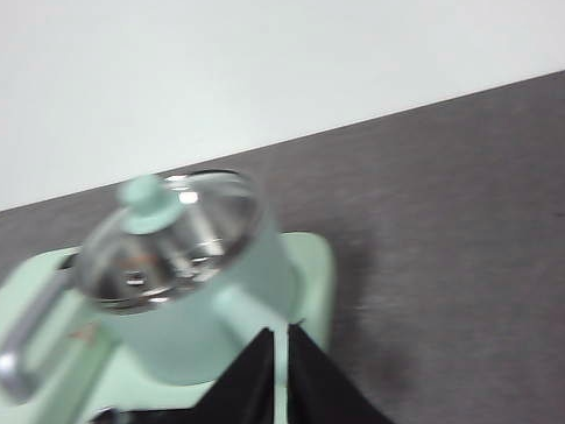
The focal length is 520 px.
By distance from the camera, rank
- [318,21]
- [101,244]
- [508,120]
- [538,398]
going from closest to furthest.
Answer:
[538,398] → [101,244] → [508,120] → [318,21]

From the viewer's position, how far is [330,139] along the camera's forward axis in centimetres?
74.6

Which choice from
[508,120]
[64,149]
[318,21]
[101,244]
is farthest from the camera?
[64,149]

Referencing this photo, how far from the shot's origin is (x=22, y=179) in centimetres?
93.4

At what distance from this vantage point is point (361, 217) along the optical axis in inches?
22.45

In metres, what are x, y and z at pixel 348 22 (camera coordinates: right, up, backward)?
(0.086, 0.245, -0.685)

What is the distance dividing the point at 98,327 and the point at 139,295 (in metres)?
0.124

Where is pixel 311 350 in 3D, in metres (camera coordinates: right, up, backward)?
(0.006, -0.028, -0.108)

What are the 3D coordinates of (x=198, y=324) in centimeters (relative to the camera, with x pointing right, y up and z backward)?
(-5.6, -7.5, -34.7)

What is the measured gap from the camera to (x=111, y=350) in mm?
443

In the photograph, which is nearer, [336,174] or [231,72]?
[336,174]

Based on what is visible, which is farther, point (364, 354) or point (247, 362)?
point (364, 354)

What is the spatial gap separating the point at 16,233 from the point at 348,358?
674 mm

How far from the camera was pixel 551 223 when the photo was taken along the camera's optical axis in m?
0.463

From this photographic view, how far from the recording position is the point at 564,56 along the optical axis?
0.662 metres

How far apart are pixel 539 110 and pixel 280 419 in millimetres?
481

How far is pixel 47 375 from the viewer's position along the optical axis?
1.285ft

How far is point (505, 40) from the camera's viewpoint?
66.3 cm

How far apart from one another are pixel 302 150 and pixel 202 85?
0.581 ft

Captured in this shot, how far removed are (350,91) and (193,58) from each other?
0.741ft

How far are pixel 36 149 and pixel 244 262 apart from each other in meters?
0.678

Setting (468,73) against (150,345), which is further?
(468,73)

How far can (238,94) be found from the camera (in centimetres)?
77.0
